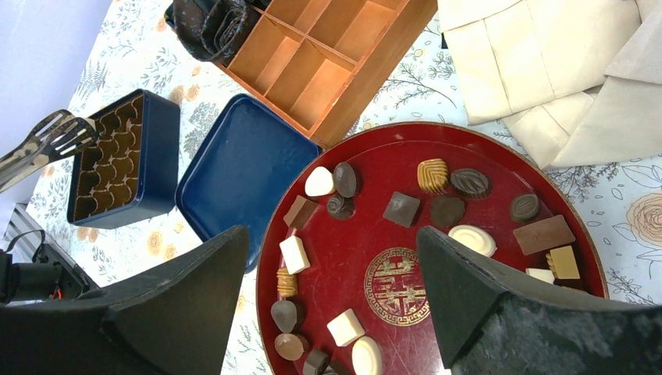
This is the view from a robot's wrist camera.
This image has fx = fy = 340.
<question>What is the depth value of the red plate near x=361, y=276? Give it in millimetres. Number only.</question>
<answer>330</answer>
<question>Is the gap between the fingertips and the chocolate near x=472, y=185 smaller than 230 mm?</question>
<answer>Yes.</answer>
<question>To get my fingers lined up with the red plate, which way and how far do I move sideways? Give it in millimetres.</question>
<answer>28 right</answer>
<question>I'd like the distance from the camera to the wooden divided box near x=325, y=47. Give it in millimetres. Number only.</question>
<answer>357</answer>
<question>L/R offset to the wooden divided box from the tips? Give it in millimetres.</question>
<answer>9 left</answer>
